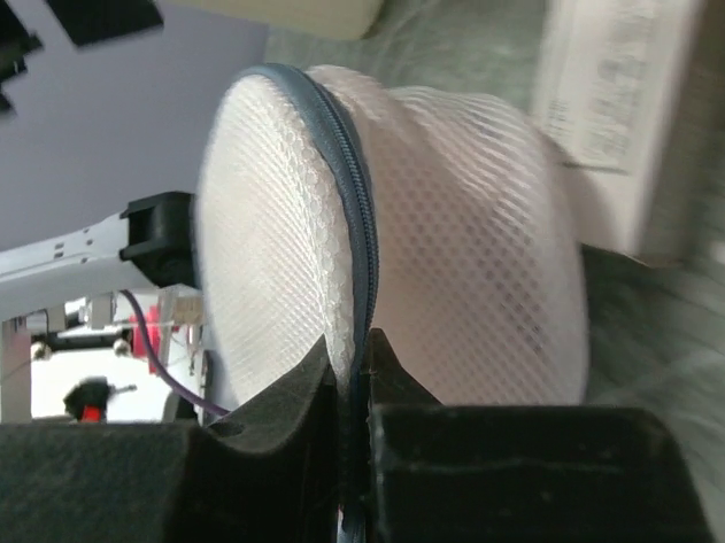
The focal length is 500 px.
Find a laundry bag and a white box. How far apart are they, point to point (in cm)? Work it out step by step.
Laundry bag: at (399, 220), depth ≈ 13.9 cm
White box: at (637, 56), depth ≈ 15.6 cm
Difference across the image ≈ 9.3 cm
Depth difference = 15.6 − 13.9 = 1.7 cm
Straight-line distance = √(difference across the image² + depth difference²) = √(9.3² + 1.7²) = 9.5 cm
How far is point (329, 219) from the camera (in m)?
0.107
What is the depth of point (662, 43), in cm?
14.9
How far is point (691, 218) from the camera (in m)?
0.173
